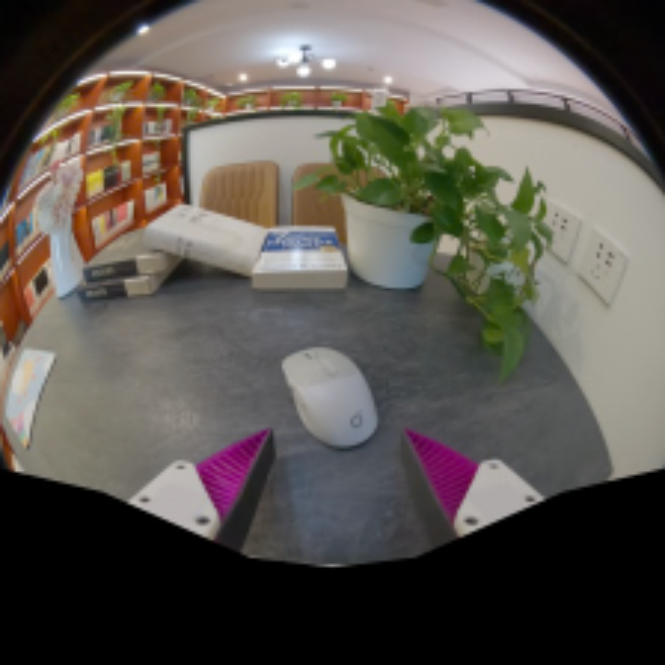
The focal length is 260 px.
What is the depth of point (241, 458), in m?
0.115
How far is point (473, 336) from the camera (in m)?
0.324
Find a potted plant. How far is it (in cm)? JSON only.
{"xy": [405, 182], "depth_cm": 25.1}
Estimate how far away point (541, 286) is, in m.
0.353
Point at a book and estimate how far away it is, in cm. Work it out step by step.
Pixel: (292, 256)
Endpoints: (258, 258), (341, 255)
Size in the image = √((341 - 258)² + (258 - 255)²) = 83 px
Physical size ≈ 13.4 cm
Distance = focal length × physical size / size in the image = 260 × 13.4 / 83 = 42.0 cm
